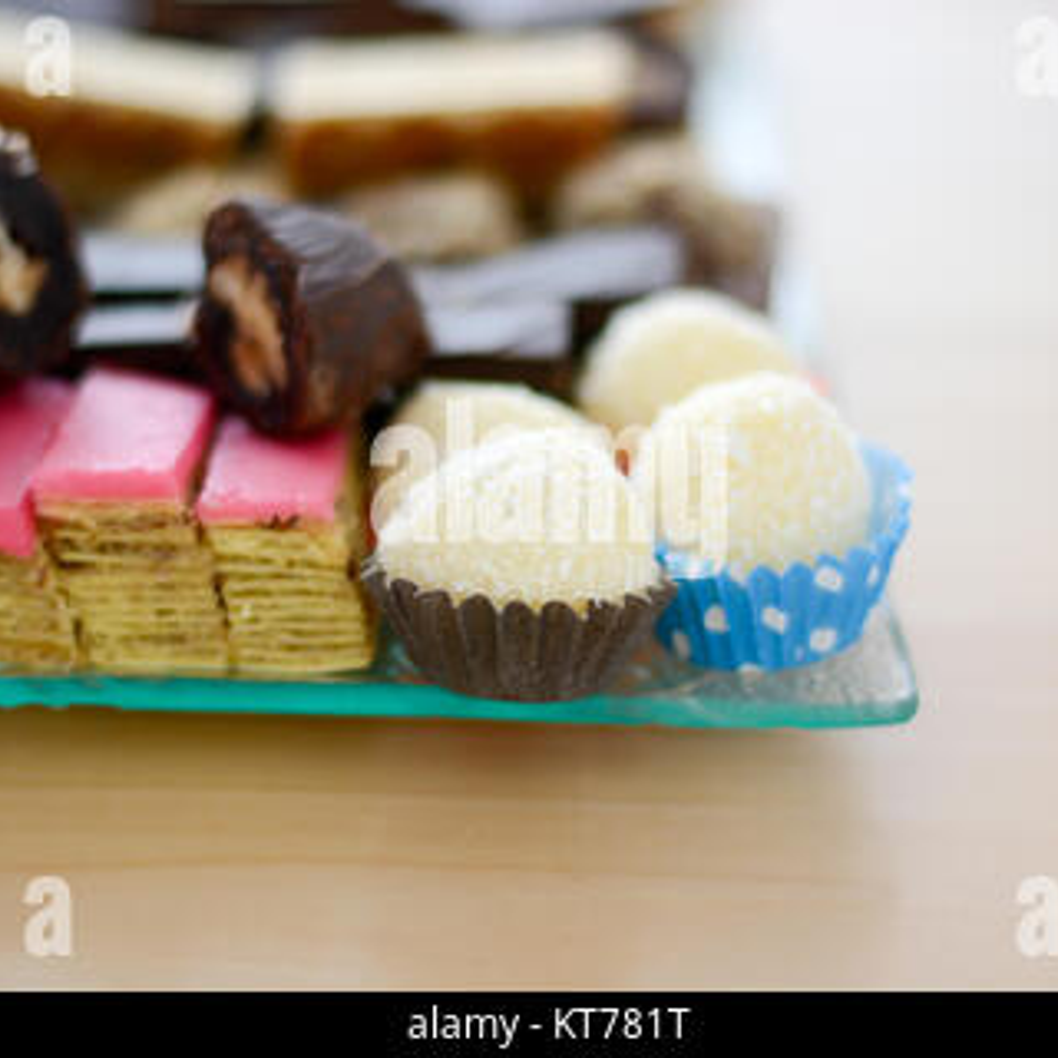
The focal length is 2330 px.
(1) Guess the length of the pink frosted layer cake at (133,524). (Unit: millimeters)
Solution: I make the pink frosted layer cake at (133,524) about 38 mm.
(2) Guess the length of the blue polka dot cupcake liner at (791,593). (Unit: millimeters)
Solution: I make the blue polka dot cupcake liner at (791,593) about 33 mm.
(3) How far away does the brown paper cupcake liner at (517,639) sit from the point where this was shot, in millimeters?
Solution: That's 283 mm.
(4) Can I get the width of the coconut ball in blue polka dot cup at (768,524), in millimeters?
Solution: It measures about 37 mm.
(5) Looking at the picture, what's the actual width of the coconut ball in brown paper cup at (520,570), in millimeters?
Solution: 35 mm or so.
(6) Before I do anything, I need to know how wide the pink frosted layer cake at (133,524) is. (Unit: millimeters)
Solution: I'd say 19 mm.
